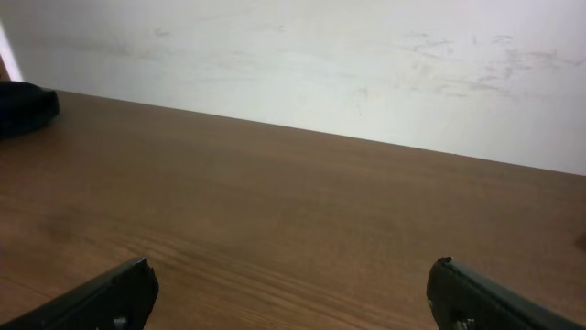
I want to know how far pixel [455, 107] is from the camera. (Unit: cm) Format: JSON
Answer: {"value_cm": 54.8}
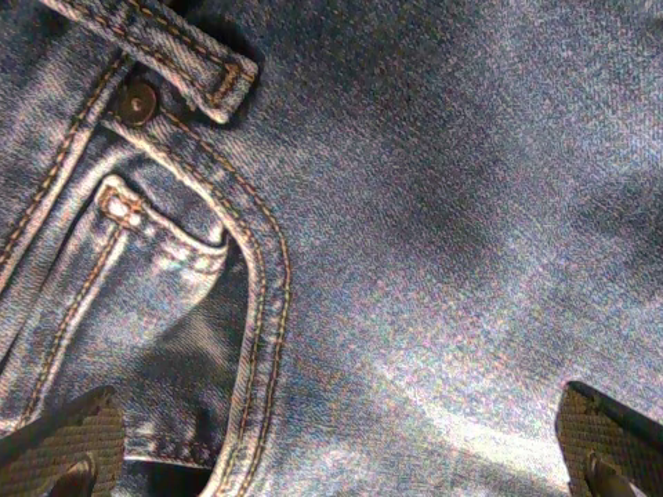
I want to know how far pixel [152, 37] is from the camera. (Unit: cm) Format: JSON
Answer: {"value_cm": 10.8}
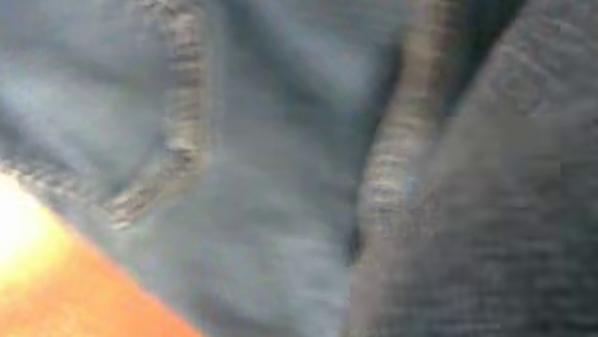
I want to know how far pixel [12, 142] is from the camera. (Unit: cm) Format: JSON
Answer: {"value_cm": 34.1}
